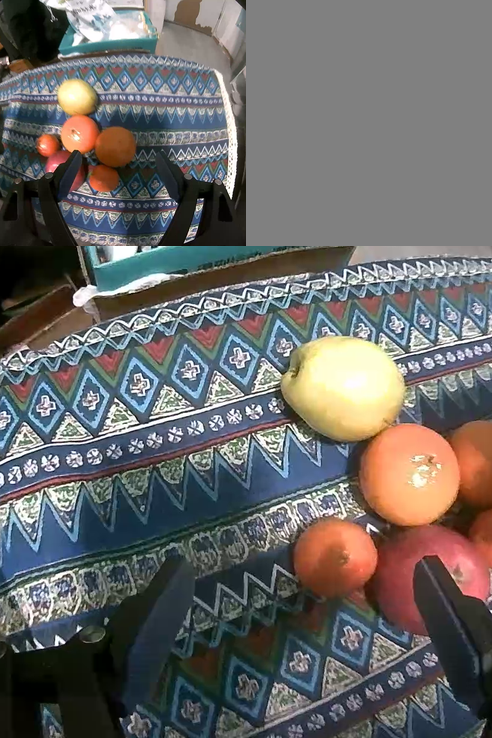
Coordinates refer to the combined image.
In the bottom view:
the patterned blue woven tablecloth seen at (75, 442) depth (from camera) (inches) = 8.8
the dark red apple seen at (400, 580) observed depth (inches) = 7.3
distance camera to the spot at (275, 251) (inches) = 14.3
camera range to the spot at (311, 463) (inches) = 9.7
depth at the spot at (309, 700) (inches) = 7.8
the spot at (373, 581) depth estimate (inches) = 8.1
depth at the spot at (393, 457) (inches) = 8.0
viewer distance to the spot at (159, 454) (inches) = 9.2
